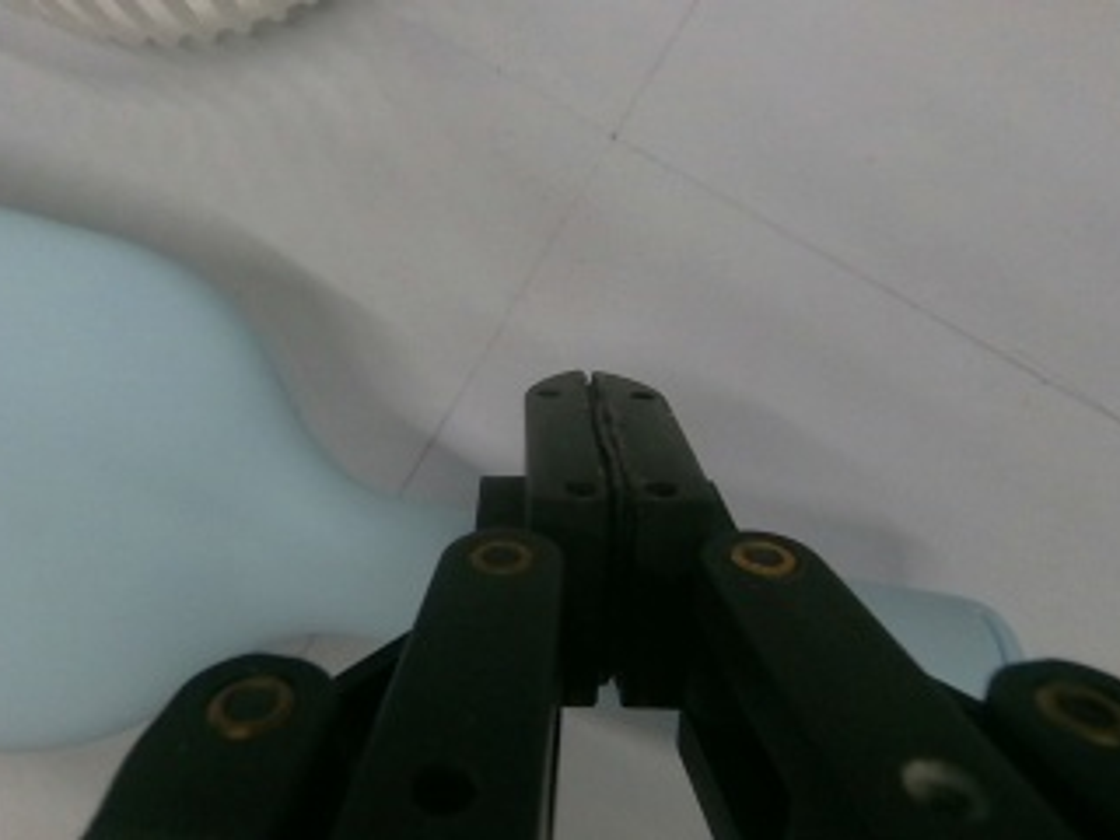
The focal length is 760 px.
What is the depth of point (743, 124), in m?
0.14
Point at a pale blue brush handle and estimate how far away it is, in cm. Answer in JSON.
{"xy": [78, 516], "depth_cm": 9.7}
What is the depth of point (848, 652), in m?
0.06
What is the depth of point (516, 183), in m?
0.14
